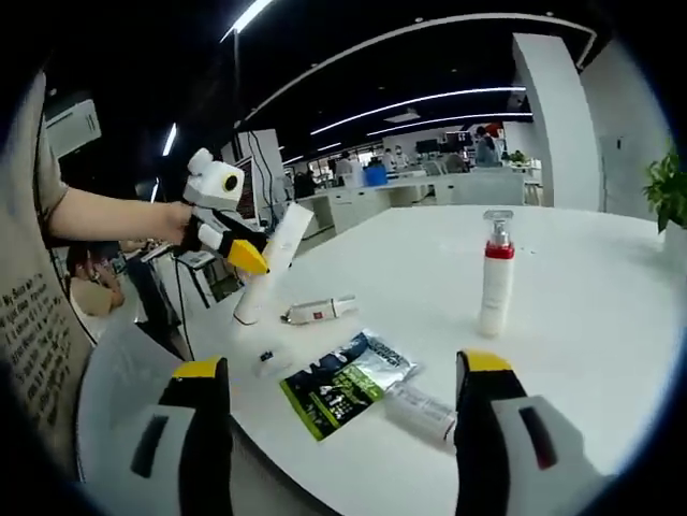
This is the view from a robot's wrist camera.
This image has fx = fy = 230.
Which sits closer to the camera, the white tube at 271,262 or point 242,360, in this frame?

white tube at 271,262

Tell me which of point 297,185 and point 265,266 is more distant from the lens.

point 297,185

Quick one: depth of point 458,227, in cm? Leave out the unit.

70.2

